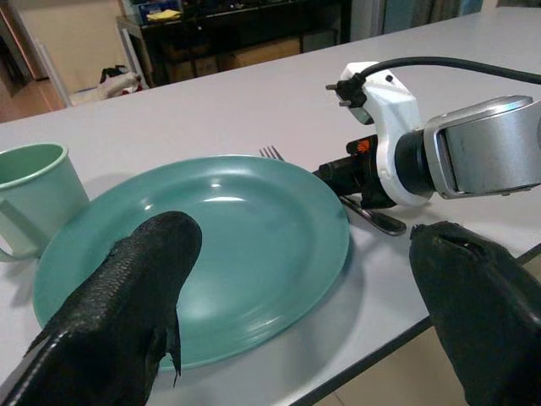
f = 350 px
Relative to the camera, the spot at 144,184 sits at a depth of 33 centimetres.
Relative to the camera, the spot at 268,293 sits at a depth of 23 centimetres.
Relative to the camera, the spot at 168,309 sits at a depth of 8 centimetres.
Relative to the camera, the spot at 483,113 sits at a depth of 18 centimetres.
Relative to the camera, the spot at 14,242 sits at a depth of 28 centimetres.
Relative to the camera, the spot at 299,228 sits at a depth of 27 centimetres.
